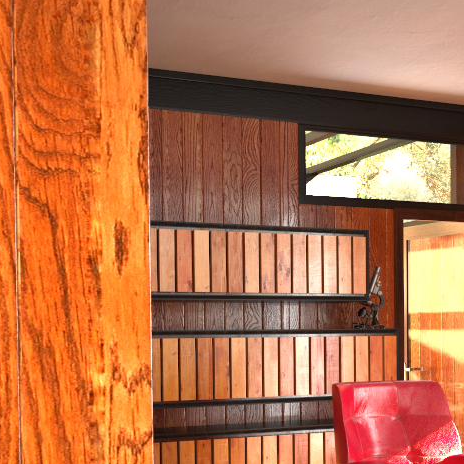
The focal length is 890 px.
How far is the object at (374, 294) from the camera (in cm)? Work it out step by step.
Edges: (378, 266), (374, 328)
True span ≈ 34.9 cm
Span in pixels = √((378 - 374)² + (328 - 266)²) = 62 px
Distance from the camera = focal length × true span / span in pixels = 890 × 34.9 / 62 = 501.0 cm
